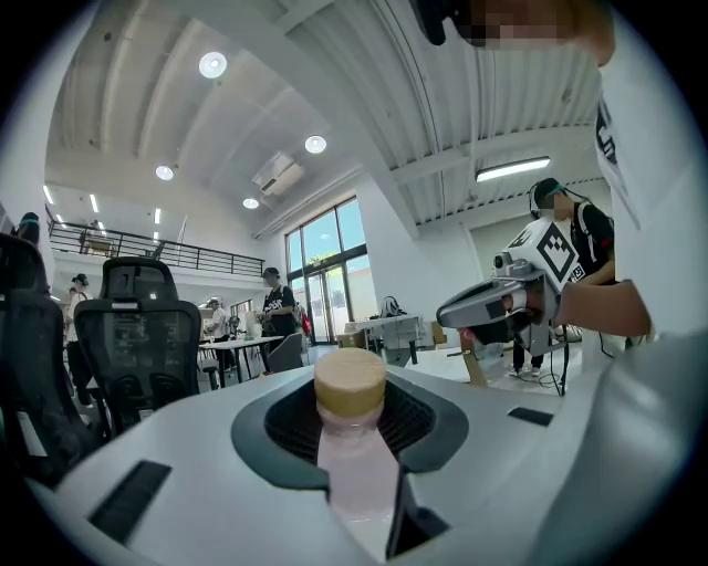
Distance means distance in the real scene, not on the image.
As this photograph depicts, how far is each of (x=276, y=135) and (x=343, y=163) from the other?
202.2cm

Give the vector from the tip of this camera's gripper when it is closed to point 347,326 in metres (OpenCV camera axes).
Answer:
(-0.090, 1.005, 3.912)

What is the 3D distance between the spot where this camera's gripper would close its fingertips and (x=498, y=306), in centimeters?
16.4

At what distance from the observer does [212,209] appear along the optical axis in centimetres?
449.9

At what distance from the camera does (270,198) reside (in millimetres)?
5110

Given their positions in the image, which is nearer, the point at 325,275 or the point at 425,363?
the point at 425,363

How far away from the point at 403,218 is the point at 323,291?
3.246 meters

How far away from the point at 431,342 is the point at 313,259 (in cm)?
421.2

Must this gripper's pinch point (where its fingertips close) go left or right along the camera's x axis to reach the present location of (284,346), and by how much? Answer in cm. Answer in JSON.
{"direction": "left", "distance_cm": 53.3}

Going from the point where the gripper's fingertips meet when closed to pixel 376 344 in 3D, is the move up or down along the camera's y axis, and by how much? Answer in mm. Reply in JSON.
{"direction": "down", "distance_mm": 1301}

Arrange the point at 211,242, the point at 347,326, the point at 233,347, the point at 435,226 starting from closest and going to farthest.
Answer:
the point at 233,347, the point at 435,226, the point at 347,326, the point at 211,242

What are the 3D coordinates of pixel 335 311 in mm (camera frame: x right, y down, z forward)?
(-454, 804, 4818)

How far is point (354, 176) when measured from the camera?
168.99 inches

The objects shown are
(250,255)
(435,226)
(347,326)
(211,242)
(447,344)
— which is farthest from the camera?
(250,255)

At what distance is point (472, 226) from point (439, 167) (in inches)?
80.62

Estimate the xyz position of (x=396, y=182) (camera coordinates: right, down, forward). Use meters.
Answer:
(0.573, -1.280, 1.880)

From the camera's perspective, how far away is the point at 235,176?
414.2 cm

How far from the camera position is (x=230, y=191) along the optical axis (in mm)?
4618

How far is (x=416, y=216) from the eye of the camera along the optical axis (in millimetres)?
3128

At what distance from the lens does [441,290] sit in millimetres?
3206

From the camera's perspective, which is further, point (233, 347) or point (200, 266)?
point (200, 266)

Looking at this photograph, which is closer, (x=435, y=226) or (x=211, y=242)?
(x=435, y=226)

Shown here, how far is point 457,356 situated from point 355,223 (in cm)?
437.4

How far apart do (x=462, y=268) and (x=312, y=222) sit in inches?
191.01

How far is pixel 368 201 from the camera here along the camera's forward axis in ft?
13.672

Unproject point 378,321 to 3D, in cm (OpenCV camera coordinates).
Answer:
(52.4, 71.0, 308.8)

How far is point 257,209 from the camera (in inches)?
221.03
